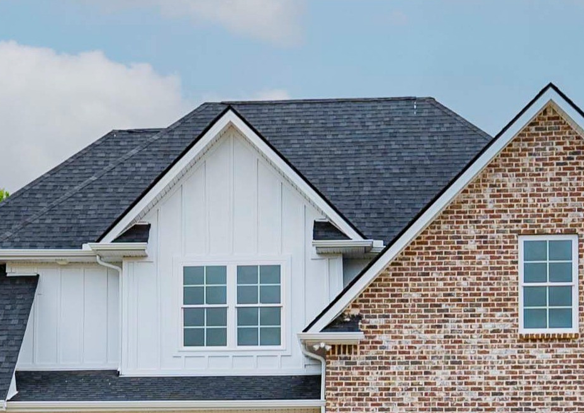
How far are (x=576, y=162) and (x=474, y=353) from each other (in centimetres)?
319

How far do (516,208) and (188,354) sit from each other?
233 inches

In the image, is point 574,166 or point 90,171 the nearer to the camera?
point 574,166

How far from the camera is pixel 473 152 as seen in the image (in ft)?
86.0

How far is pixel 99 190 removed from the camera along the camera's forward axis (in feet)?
83.4

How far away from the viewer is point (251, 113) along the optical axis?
91.3ft

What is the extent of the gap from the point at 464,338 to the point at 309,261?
11.1 feet

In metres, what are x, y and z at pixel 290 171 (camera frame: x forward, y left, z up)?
(23.01, 0.03, 0.56)

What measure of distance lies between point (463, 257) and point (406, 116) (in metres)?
7.06

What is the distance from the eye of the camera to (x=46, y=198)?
26.0 meters

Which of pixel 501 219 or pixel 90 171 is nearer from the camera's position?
pixel 501 219

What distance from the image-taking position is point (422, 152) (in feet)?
86.6

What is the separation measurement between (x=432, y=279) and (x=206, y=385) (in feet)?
13.5

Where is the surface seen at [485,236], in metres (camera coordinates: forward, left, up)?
(21.07, -2.86, -0.45)

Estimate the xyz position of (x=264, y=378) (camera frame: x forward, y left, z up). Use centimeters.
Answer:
(2278, 44, -277)

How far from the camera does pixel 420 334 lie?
68.6 ft

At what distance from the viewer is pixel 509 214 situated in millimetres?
21116

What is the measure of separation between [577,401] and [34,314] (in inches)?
359

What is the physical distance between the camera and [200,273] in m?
23.3

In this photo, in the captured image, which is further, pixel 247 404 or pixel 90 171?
pixel 90 171

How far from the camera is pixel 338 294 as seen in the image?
887 inches
